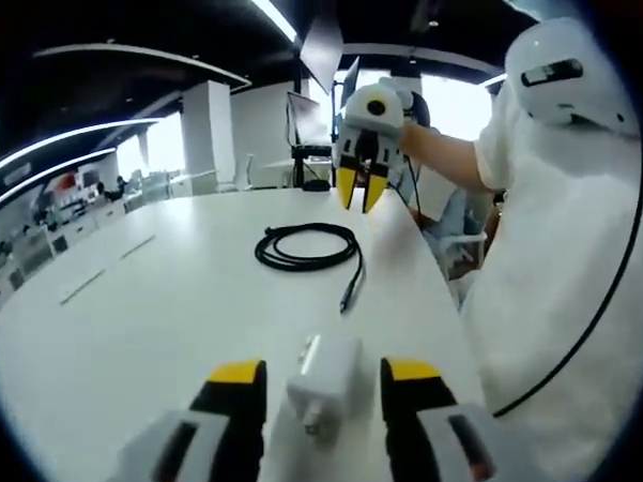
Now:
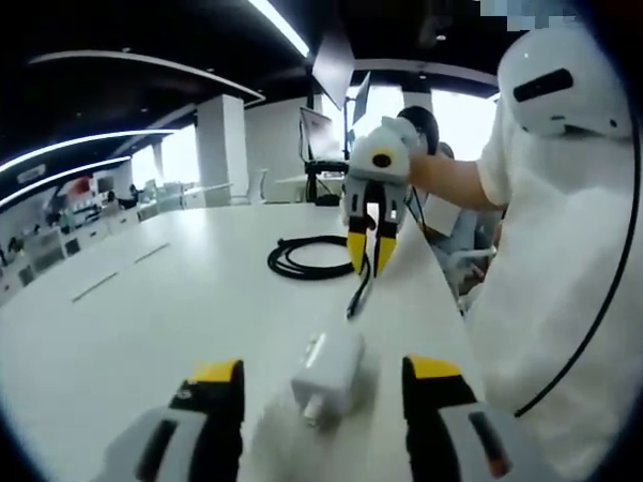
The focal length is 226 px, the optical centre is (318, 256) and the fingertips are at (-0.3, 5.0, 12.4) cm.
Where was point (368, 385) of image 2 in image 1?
[366, 385]
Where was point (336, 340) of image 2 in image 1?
[330, 338]
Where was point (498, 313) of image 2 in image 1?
[498, 301]
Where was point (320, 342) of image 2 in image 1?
[314, 345]
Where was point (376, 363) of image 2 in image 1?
[372, 362]
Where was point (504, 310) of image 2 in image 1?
[505, 298]
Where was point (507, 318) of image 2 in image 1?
[508, 307]
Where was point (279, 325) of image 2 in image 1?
[270, 322]
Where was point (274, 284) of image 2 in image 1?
[263, 277]
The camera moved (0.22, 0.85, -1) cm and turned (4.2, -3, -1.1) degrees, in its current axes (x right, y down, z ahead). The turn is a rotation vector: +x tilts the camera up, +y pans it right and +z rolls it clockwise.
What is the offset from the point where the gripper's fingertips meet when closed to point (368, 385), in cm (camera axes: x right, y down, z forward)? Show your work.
Match in image 1: (366, 385)
Lens distortion: noticeable, but triangulation still works here
Without the rotation = (366, 385) rotated by (-4.2, 3, 1.1) degrees = (378, 411)
Parallax in y = 411 − 385 = 26 px
Pixels from centre = 411 − 256 = 155 px
Depth = (focal length × move down − pixels from centre × move ahead) / parallax = (226 × 0.85 − 155 × (-1)) / 26 = (192.1 − (-155)) / 26 = 347.1 / 26 = 13.4 cm
Right of the camera ≈ 3.4 cm
Down from the camera ≈ 8.9 cm
Offset = (right, down, depth) − fingertips = (3.4, 8.9, 13.4) − (-0.3, 5.0, 12.4) = (3.7, 3.9, 1.0) cm
Would closing now pinch that exact spot? no
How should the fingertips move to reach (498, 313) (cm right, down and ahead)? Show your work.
Match in image 1: (498, 301)
Lens distortion: too large to triangulate
Estimated depth ≈ 16.5 cm
Right of the camera ≈ 17.7 cm
Down from the camera ≈ 5.6 cm
Offset = (right, down, depth) − fingertips = (17.7, 5.6, 16.5) − (-0.3, 5.0, 12.4) = (18.0, 0.6, 4.1) cm
Would closing now pinch that exact spot? no
